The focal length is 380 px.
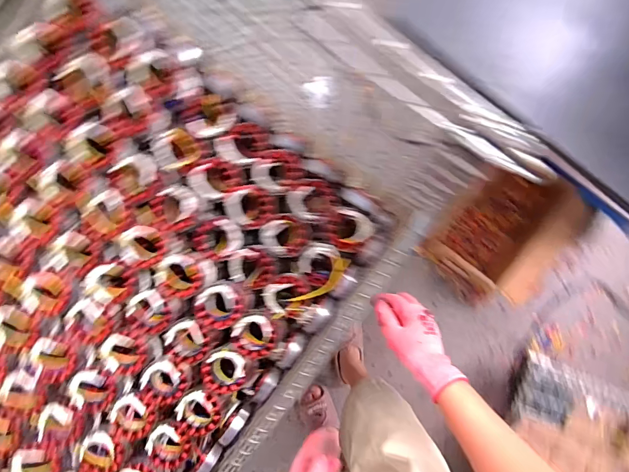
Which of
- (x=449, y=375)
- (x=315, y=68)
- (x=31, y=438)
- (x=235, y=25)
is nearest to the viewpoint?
(x=449, y=375)

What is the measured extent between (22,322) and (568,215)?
1.278m

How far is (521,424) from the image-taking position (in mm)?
940

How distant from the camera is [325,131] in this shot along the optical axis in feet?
3.833

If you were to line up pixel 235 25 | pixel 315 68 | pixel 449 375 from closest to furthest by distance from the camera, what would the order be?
1. pixel 449 375
2. pixel 235 25
3. pixel 315 68

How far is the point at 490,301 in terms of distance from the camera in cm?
109.1

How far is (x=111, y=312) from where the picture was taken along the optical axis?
726mm

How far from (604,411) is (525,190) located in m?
0.670

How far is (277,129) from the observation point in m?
0.802

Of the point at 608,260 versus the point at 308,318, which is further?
the point at 608,260

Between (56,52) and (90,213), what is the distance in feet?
1.000

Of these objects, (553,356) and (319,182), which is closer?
(319,182)

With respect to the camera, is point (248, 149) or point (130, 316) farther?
point (248, 149)

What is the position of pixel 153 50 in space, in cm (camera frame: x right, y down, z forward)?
(-29.5, -34.0, 75.5)

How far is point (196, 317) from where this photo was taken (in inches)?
28.17

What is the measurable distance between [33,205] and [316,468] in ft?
2.278

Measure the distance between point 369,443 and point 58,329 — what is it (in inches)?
24.49

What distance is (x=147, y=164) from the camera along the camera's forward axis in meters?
0.734

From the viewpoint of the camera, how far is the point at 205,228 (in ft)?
2.533

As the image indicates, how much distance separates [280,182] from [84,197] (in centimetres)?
37.0

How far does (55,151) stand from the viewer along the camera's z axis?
0.753 m

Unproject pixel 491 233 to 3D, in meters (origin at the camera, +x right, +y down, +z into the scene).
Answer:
(0.522, -0.004, 1.096)

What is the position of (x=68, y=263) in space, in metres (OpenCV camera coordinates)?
(-0.459, 0.056, 0.732)
